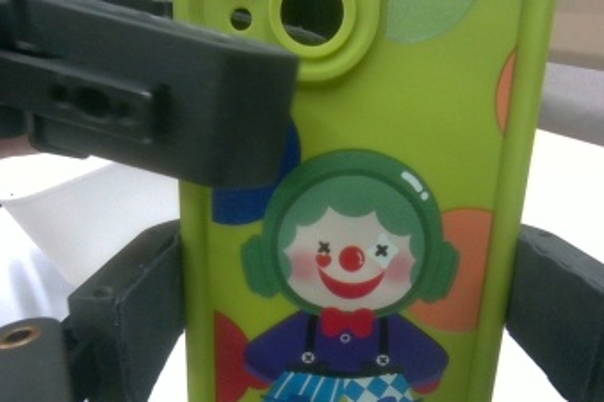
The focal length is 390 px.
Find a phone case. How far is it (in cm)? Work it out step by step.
Position in the image: (346, 262)
Opposite edges: (182, 213), (519, 213)
Size in pixels = 519 - 182 = 337 px
Actual size ≈ 6.6 cm
Depth = focal length * actual size / size in pixels = 390 * 6.6 / 337 = 7.6 cm
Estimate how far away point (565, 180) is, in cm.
34.1
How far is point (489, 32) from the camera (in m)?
0.068
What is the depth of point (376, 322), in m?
0.081
